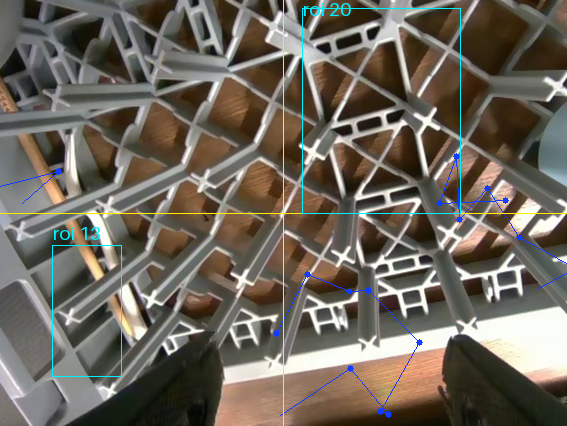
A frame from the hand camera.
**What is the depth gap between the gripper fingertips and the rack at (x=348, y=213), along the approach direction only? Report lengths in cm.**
13.7 cm

